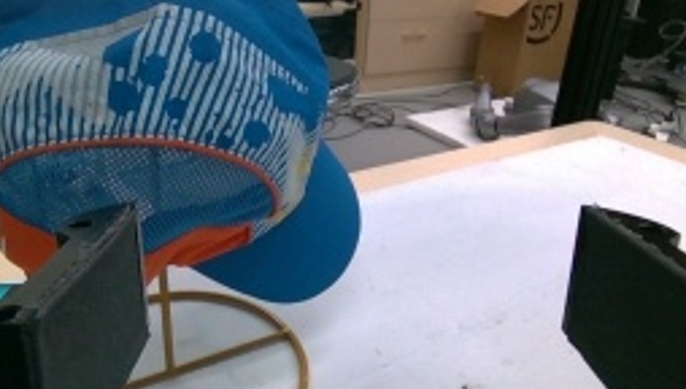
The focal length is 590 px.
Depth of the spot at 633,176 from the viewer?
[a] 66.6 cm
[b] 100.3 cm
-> [a]
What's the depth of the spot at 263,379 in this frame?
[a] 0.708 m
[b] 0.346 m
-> [b]
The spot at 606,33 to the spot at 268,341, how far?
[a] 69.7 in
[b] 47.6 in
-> [a]
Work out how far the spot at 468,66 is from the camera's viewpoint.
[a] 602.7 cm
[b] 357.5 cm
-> [b]
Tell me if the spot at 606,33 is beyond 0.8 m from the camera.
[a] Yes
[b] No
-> [a]
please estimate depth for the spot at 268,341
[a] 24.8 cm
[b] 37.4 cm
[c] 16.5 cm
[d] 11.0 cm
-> [b]
